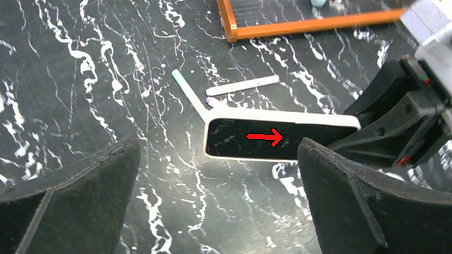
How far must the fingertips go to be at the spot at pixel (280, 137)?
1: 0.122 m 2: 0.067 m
1: 0.122 m
